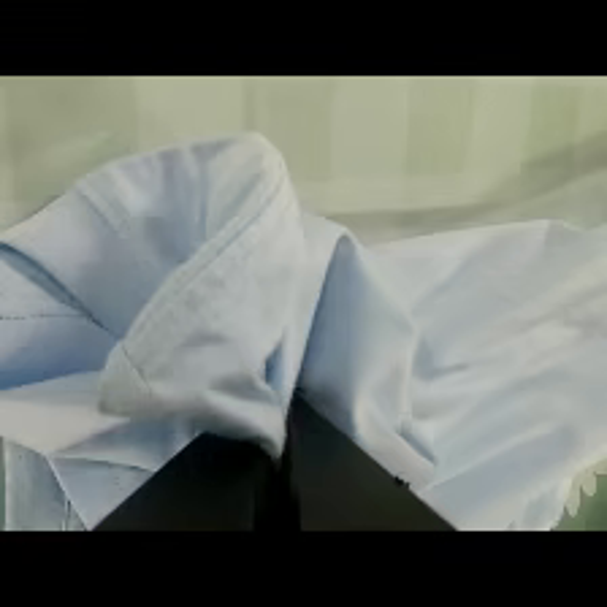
### camera to the point at (326,161) distance pls
Use m.
0.255 metres

### how far away is the point at (589,166) from the camera in this shot
Use m.
0.349 metres

### I want the one farther from the camera, the point at (432,174) or the point at (594,218).
the point at (594,218)

### 0.44 metres — is the point at (421,134) closer than that to the camera?
yep

### Quick sanity check: the point at (462,218) more than 0.55 metres out from the camera?
nope

### What is the Euclidean distance between the point at (589,166) and the point at (421,134) in m?
0.127 metres

### distance from the point at (326,161) to the point at (594,218) in m?
0.192 metres

### Find the depth of the point at (299,180). Use m.
0.251 metres

